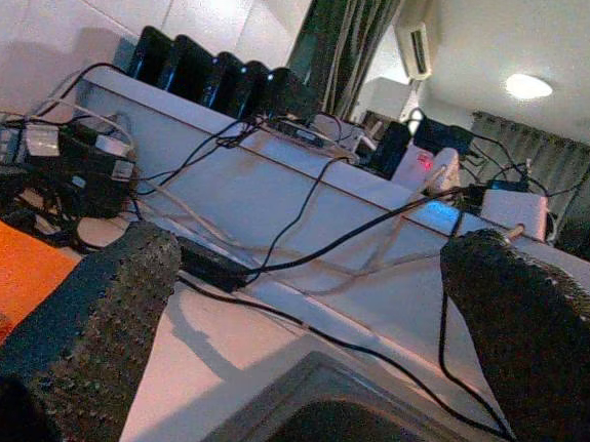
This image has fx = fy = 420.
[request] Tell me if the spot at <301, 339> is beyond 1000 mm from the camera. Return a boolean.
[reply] false
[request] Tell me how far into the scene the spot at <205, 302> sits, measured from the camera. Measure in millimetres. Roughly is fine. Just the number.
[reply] 538
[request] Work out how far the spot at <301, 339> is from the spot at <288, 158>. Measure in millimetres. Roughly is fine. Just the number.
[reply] 253
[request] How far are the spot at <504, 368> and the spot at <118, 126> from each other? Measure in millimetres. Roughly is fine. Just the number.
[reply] 757
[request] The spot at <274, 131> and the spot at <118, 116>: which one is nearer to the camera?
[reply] spot at <274, 131>
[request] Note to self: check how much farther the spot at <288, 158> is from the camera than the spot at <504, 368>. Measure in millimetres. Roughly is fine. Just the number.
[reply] 521
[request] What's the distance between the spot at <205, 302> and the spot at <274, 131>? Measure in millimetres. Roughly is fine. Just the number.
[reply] 246
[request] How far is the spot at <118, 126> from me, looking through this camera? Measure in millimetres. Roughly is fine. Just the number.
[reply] 723
